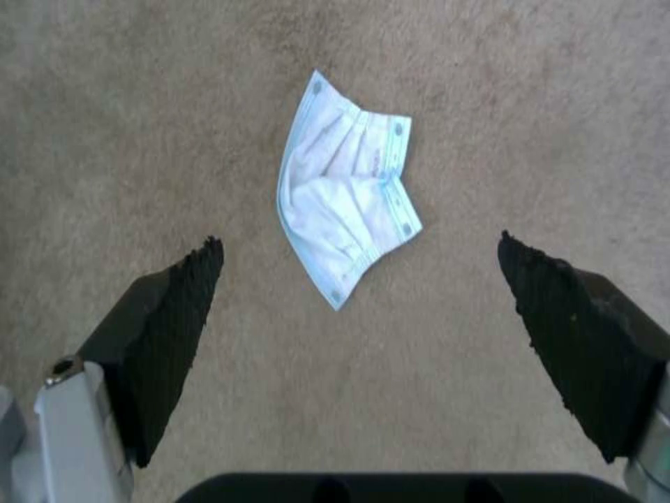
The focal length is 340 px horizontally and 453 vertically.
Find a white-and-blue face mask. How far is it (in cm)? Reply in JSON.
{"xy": [345, 210], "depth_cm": 27.2}
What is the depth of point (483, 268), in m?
0.257
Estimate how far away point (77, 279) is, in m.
0.307
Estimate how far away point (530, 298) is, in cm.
10.7
